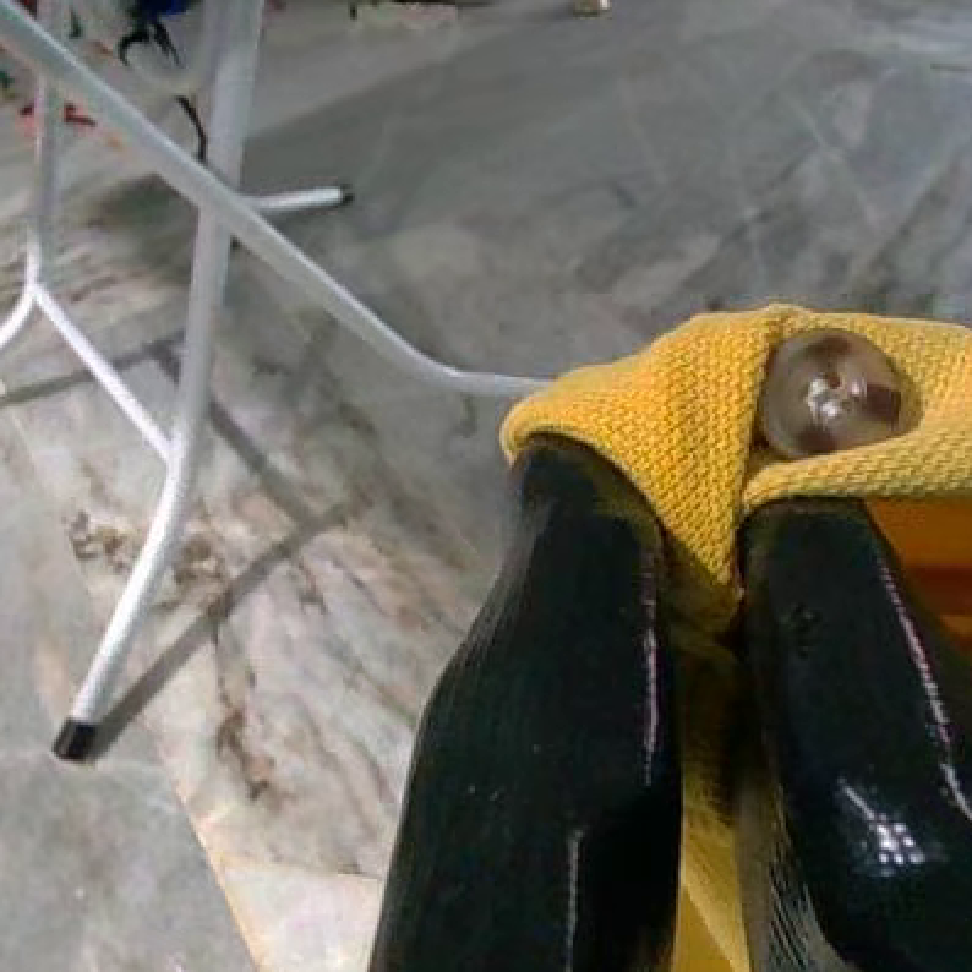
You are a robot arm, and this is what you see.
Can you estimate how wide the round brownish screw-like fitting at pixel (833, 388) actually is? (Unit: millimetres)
~12mm

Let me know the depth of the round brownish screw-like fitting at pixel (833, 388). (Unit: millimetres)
~83mm

